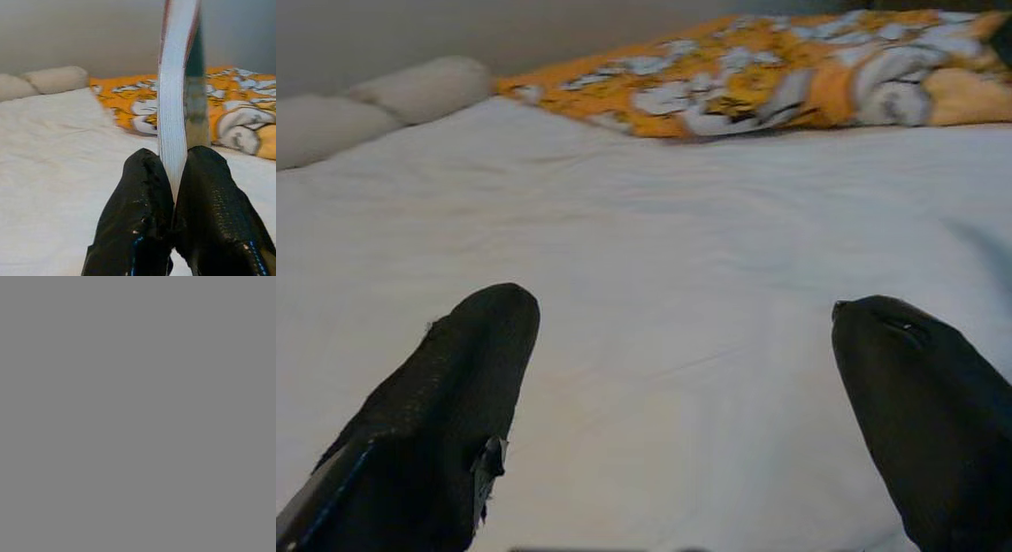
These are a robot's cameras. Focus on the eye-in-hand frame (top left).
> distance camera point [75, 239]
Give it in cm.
40.1 cm
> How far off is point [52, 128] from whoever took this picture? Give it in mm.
816 mm
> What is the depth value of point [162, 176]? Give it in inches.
3.0 in
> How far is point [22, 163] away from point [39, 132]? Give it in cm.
18.9 cm
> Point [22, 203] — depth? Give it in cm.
48.8 cm
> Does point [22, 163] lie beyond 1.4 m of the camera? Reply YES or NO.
NO
